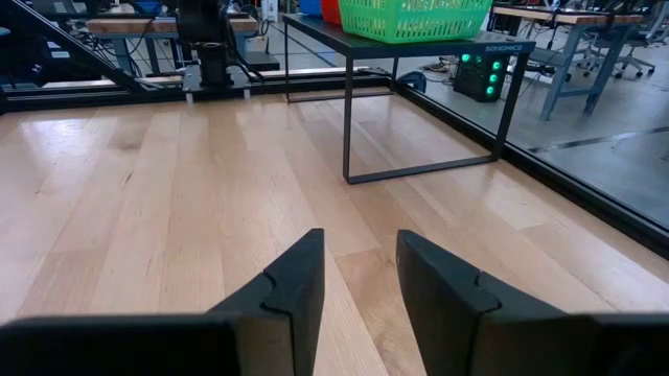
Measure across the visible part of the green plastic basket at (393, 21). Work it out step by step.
Real size ≈ 15.6 cm
Edges: (342, 21), (482, 21)
Apparent size = 482 − 342 = 140 px
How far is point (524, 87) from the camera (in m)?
3.529
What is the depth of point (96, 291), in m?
0.259
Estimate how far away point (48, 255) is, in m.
0.290
